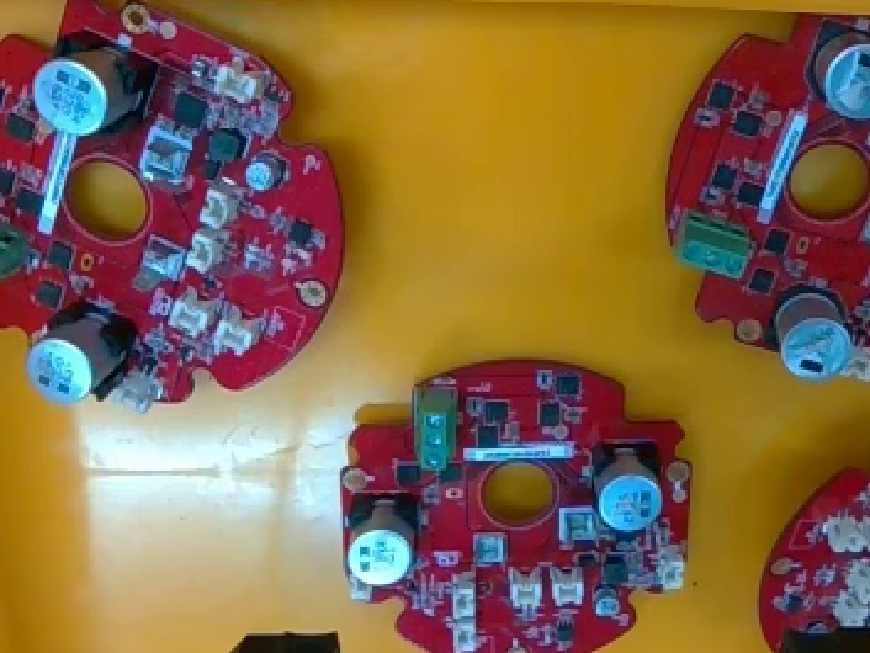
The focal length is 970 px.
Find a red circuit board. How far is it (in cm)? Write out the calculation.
Position in the image: (568, 422)
Edge pixels: (343, 515), (688, 515)
Size in pixels = 688 - 343 = 345 px
Real size: about 9.1 cm
Distance = focal length * real size / size in pixels = 970 * 9.1 / 345 = 25.6 cm
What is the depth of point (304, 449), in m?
0.25
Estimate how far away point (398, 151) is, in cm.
22.3
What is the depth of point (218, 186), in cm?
20.9
